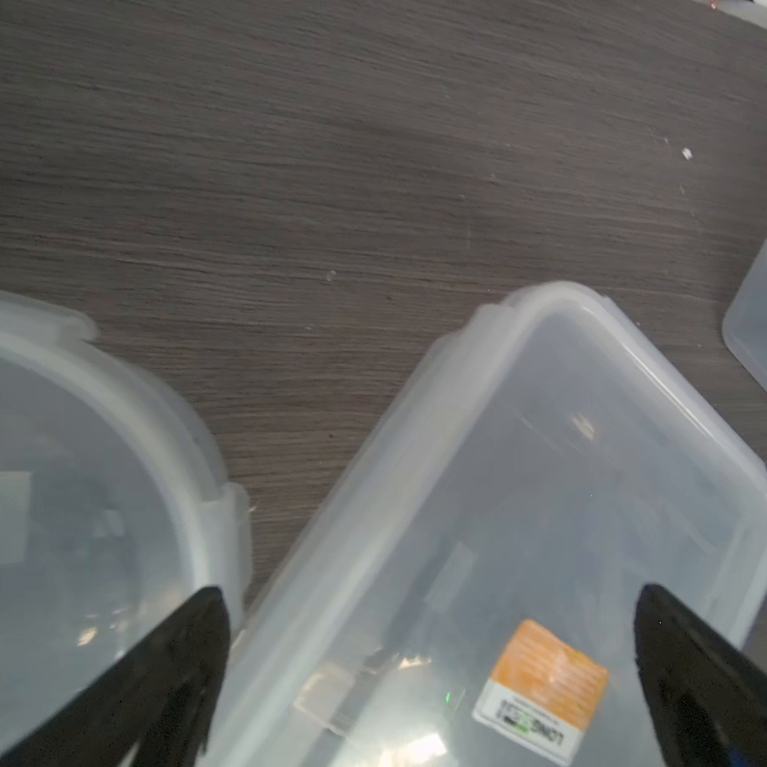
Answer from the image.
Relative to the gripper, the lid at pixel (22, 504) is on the left.
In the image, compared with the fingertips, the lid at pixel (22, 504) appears higher.
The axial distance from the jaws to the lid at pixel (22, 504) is 7.4 centimetres.
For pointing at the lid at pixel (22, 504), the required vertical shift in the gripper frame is down.
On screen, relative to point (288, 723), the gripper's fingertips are higher.
